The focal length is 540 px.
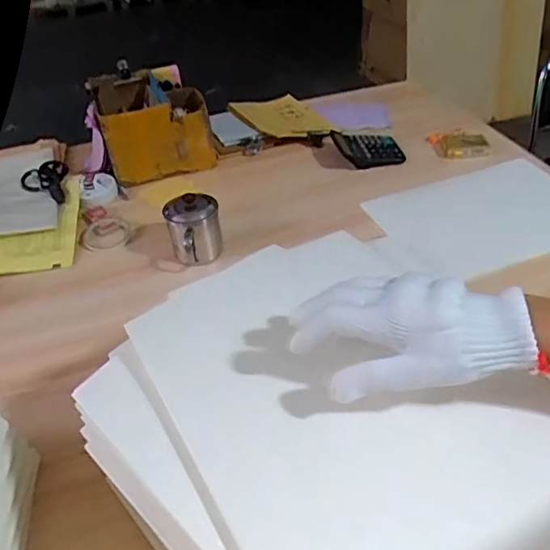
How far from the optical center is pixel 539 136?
1.563 meters

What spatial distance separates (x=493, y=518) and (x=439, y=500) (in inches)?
1.39

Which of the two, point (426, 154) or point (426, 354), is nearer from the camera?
point (426, 354)

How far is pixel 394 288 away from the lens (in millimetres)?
398

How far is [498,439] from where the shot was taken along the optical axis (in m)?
0.392

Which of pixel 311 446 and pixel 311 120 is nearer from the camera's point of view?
pixel 311 446

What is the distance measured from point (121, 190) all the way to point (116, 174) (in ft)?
0.116

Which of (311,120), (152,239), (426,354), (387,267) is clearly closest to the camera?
(426,354)

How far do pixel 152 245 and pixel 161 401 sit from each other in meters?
0.559

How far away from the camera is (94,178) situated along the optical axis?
1130 mm

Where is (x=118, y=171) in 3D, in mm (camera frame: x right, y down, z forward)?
(-329, -218, 1137)

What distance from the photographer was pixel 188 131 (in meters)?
1.133

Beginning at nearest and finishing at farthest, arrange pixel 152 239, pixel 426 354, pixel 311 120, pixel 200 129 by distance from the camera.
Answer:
pixel 426 354 → pixel 152 239 → pixel 200 129 → pixel 311 120

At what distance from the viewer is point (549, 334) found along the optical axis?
358 mm

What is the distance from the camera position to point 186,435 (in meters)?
0.427

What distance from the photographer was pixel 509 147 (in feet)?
4.120

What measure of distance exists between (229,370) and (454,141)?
88.9 cm

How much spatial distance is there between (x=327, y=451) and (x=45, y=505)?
0.395 metres

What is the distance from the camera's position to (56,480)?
0.639 metres

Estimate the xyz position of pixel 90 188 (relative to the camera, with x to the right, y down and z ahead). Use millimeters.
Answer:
(-379, -177, 1110)

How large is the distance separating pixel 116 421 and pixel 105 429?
0.44 inches

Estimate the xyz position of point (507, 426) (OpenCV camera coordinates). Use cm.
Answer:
(17.0, 11.1, 39.7)

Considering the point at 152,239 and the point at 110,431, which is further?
the point at 152,239
